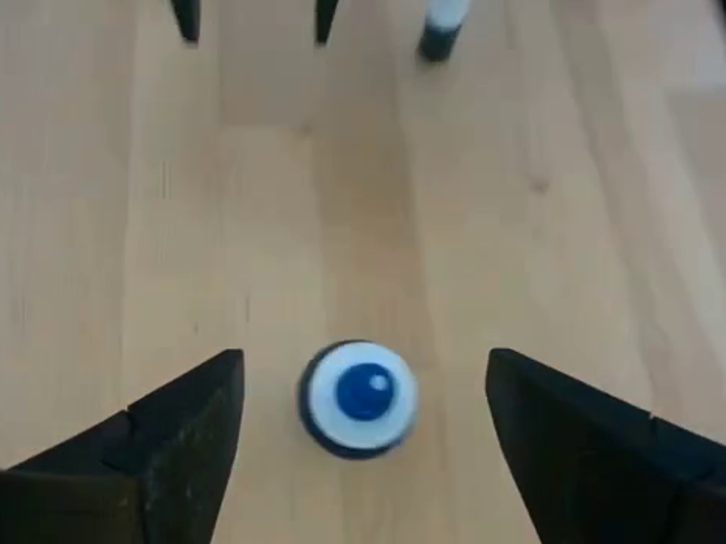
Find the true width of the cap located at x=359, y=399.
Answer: Looks like 0.015 metres.
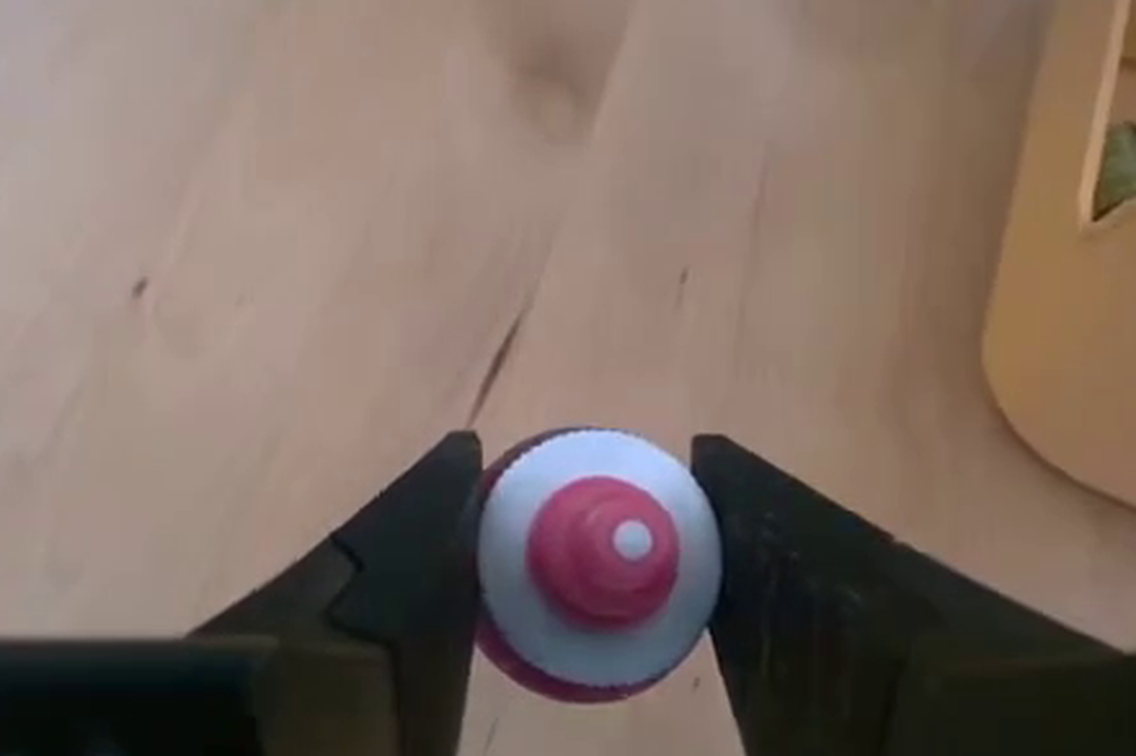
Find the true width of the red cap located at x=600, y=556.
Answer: Looks like 0.015 metres.
